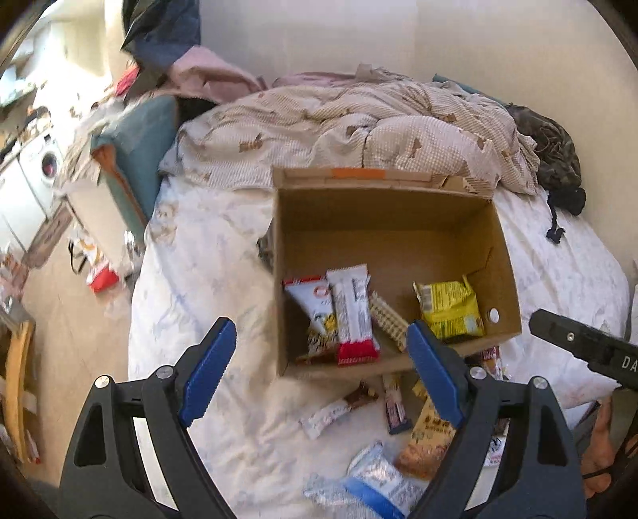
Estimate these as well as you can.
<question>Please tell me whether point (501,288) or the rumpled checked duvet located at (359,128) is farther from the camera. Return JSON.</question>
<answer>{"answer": "rumpled checked duvet located at (359,128)"}</answer>
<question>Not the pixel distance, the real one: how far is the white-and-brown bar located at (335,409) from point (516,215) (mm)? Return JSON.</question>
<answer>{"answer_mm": 612}</answer>
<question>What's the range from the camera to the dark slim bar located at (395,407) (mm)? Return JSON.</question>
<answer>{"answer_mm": 228}</answer>
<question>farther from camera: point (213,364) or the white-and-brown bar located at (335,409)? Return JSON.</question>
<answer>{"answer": "white-and-brown bar located at (335,409)"}</answer>
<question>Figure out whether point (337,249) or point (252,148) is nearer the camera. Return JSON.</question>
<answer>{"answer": "point (337,249)"}</answer>
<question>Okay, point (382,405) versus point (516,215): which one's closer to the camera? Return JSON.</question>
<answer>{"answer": "point (382,405)"}</answer>
